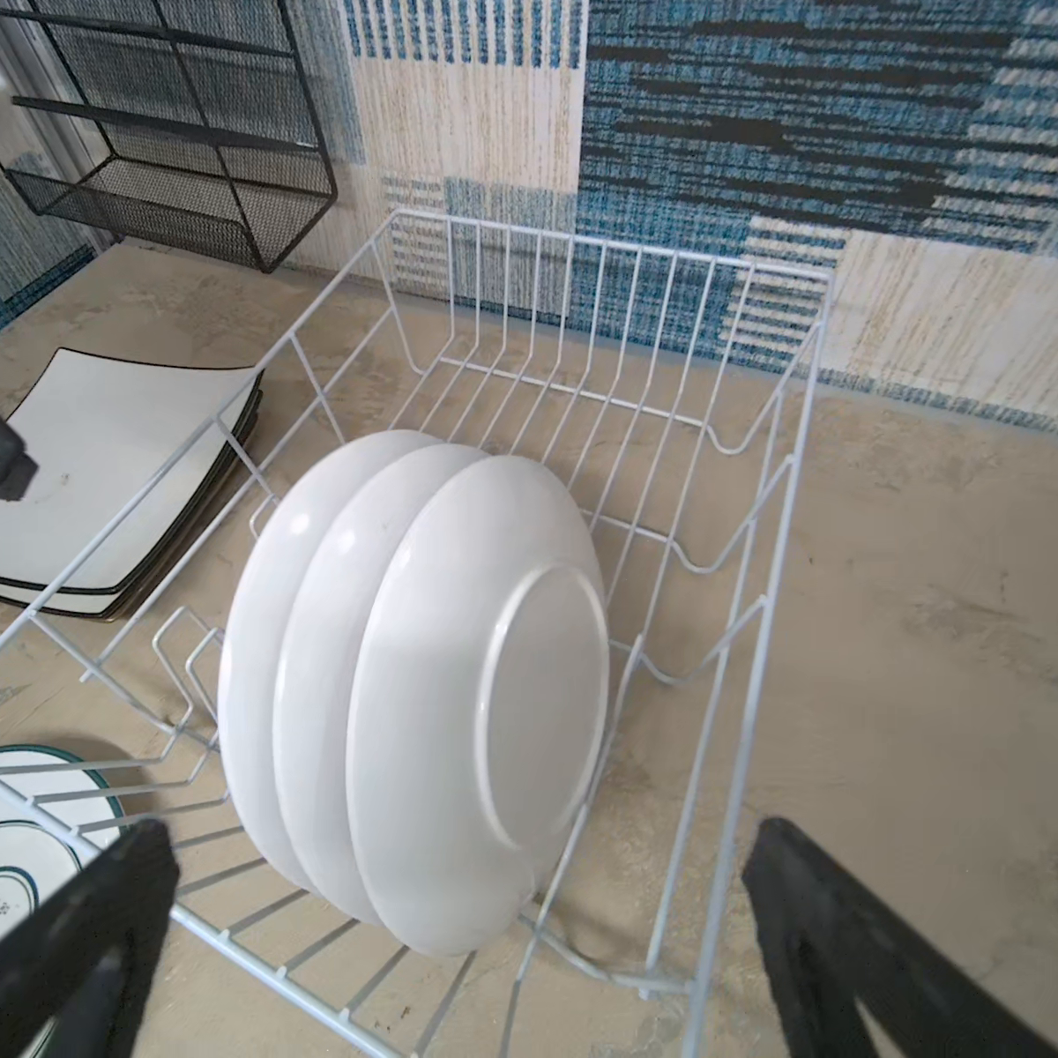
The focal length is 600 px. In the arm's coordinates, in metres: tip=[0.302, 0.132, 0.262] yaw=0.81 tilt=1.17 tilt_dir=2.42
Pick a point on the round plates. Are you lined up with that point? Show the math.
Round plates: at (477, 696)
Where the gripper would land, going straight down: (504, 992)
Gap right in the image ≈ -0.001 m
Gap up in the image ≈ 0.074 m
Image right, in the arm's axes = (cos(yaw), sin(yaw)) = (cos(0.81), sin(0.81)) = (0.689, 0.724)
Image up, in the arm's axes = (-sin(yaw), cos(yaw)) = (-0.724, 0.689)
Move = gap right × image right + gap up × image up = -0.001 × (0.689, 0.724) + 0.074 × (-0.724, 0.689) = (-0.054, 0.050) m
Target = tip + move = (0.302, 0.132) + (-0.054, 0.050) = (0.248, 0.182) m
Length of the move = √((-0.054)² + 0.050²) = 0.074 m
Lined up (within 0.02 m)? 0.074 ≥ 0.02, so no
